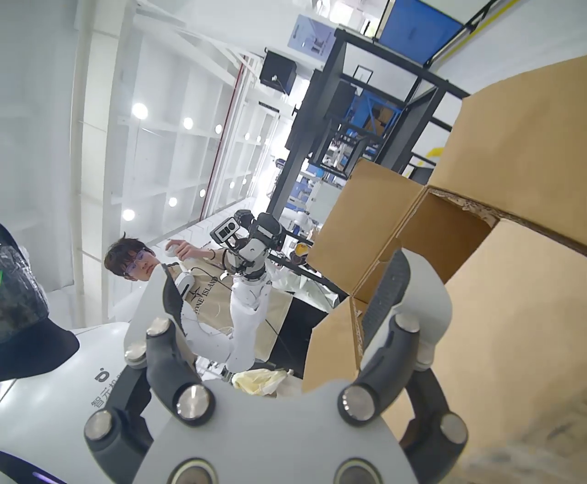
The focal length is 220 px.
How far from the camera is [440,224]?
1.283 ft

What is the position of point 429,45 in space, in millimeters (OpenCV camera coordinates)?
(1957, -2668, 2683)

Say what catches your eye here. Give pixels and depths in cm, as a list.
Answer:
- box (514, 138): 17.0 cm

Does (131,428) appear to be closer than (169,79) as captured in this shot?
Yes

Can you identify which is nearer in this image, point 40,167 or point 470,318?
point 470,318

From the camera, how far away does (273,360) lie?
91.6 cm

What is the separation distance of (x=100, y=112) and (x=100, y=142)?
0.366 metres

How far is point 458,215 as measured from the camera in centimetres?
37.9

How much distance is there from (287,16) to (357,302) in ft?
13.051

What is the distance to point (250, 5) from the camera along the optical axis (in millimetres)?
2741

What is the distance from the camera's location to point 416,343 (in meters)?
0.071

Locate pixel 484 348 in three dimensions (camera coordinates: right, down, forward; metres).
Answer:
(0.137, 0.071, 0.143)

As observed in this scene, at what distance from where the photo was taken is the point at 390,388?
6.3 cm

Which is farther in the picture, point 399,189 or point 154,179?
point 154,179

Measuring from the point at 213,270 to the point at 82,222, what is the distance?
346.8 centimetres

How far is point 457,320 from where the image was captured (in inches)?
6.82

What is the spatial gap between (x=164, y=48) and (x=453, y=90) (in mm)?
4094

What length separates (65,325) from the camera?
10.452 ft
